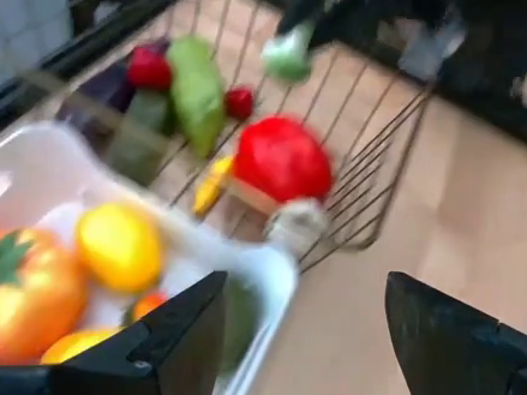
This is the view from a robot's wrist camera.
From the camera's point of view, is the small red tomato-like fruit seen at (148, 66) or the white plastic tray farther away?
A: the small red tomato-like fruit B: the white plastic tray
-> A
how wide would u say the small red tomato-like fruit seen at (148, 66) is
A: 6.3 centimeters B: 3.6 centimeters
-> B
Let's figure out how wide the small green toy vegetable seen at (198, 83) is.
A: 9.4 centimeters B: 4.5 centimeters C: 2.2 centimeters D: 19.5 centimeters
-> B
